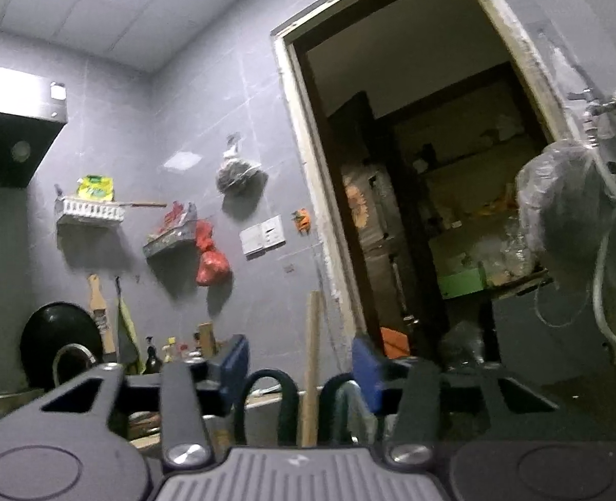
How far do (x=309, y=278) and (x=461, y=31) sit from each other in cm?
165.1

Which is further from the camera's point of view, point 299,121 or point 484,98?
point 484,98

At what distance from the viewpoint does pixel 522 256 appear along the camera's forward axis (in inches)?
75.38

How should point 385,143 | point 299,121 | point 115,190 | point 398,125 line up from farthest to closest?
point 398,125 → point 385,143 → point 115,190 → point 299,121

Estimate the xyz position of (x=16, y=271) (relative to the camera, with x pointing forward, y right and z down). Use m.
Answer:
(1.020, -0.991, 0.069)

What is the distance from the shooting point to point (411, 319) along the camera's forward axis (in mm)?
1760

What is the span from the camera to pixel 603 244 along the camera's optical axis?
23.80 inches

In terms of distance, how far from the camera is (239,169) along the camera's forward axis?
1249 mm

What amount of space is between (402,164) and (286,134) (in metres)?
1.215

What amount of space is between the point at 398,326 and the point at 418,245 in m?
0.457

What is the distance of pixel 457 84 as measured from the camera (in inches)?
80.94

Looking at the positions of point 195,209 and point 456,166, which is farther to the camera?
point 456,166

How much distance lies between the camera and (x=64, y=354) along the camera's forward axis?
38.74 inches

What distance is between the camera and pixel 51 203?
1189mm

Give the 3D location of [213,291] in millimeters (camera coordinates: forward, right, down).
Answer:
(1397, -355, 152)

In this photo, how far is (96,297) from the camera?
1.248m

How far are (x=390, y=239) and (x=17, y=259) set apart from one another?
5.348 ft
